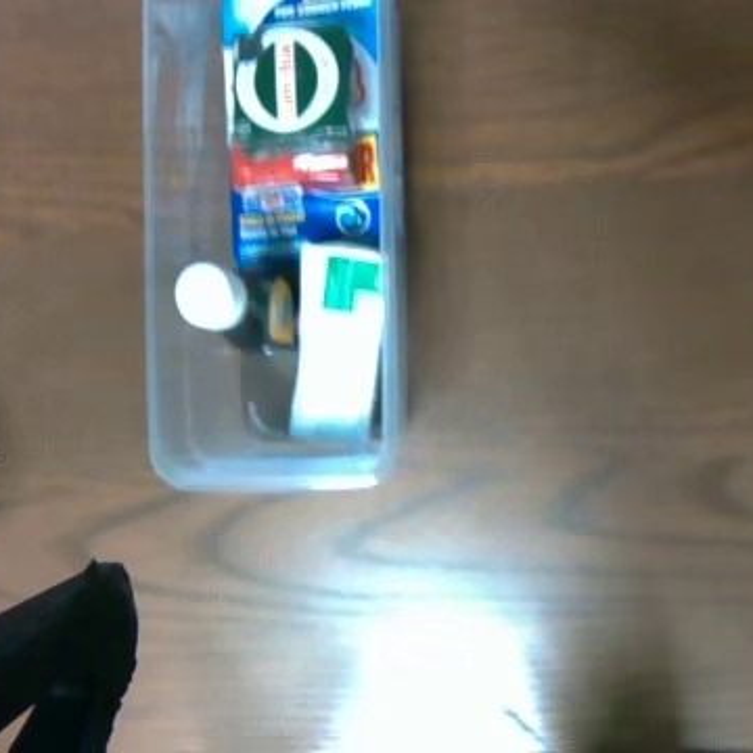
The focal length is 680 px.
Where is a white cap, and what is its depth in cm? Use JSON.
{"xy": [212, 291], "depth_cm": 33.7}
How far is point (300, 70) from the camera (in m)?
0.359
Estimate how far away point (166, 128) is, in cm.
38.4
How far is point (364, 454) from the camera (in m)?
0.411
